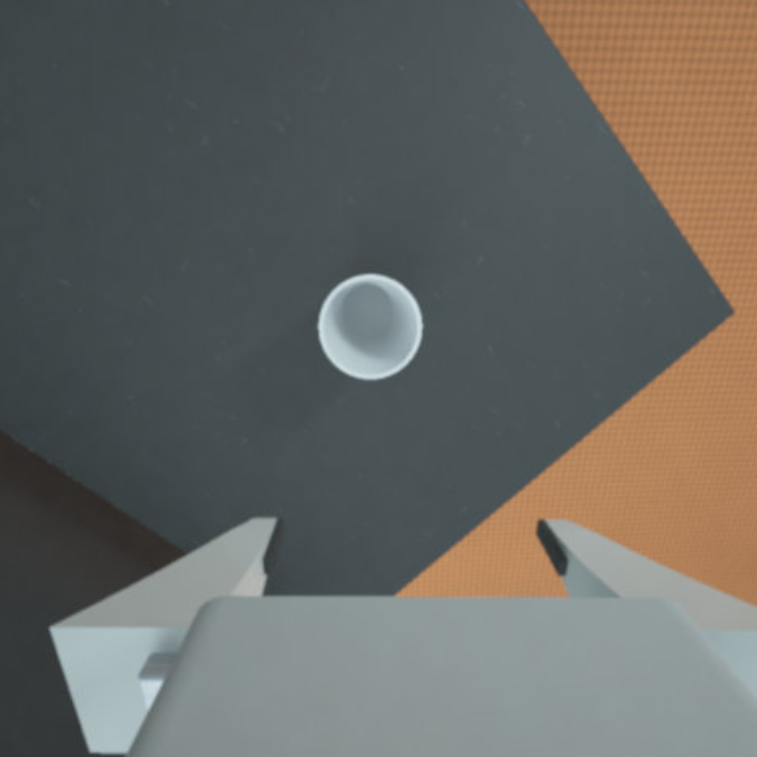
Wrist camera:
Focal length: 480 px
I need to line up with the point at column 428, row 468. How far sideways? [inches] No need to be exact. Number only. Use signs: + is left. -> -2
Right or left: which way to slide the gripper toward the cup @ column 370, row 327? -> left
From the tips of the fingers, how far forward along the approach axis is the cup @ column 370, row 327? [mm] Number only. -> 392
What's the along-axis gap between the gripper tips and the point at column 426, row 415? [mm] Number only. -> 401
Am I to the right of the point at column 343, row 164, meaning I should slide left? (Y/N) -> Y
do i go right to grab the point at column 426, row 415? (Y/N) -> Y
